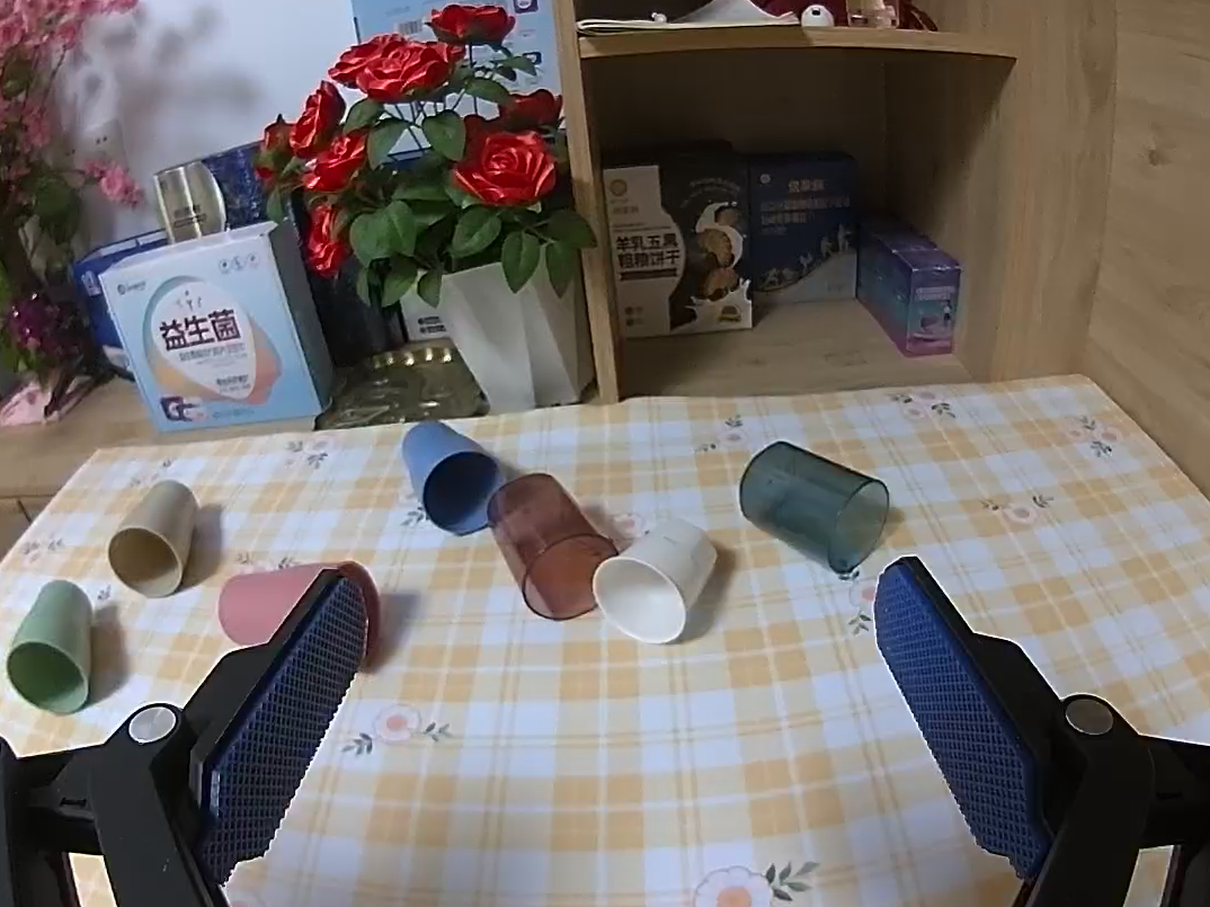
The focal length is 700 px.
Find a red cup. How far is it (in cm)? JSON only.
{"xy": [553, 553], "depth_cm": 42.4}
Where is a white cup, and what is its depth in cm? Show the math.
Pixel: (647, 589)
Opposite edges: (624, 633), (677, 521)
Size in the image = sqrt((677 - 624)^2 + (633 - 521)^2) = 124 px
Real size: about 8.1 cm
Distance from the camera = focal length * real size / size in the image = 700 * 8.1 / 124 = 45.7 cm
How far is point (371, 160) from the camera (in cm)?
50.5
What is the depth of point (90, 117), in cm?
84.8
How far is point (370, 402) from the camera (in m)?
0.806
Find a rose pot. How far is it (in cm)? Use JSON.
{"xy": [522, 345], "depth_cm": 67.4}
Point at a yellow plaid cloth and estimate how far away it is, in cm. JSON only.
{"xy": [566, 864], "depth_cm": 29.5}
